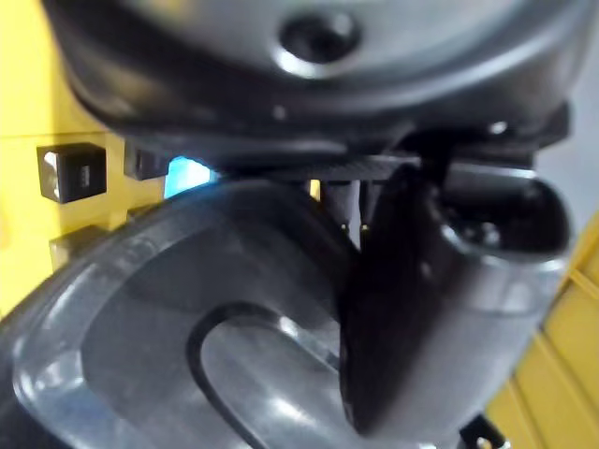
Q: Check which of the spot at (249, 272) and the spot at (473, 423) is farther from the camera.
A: spot at (473, 423)
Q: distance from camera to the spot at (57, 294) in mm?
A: 73
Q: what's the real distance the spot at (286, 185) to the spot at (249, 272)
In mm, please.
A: 29
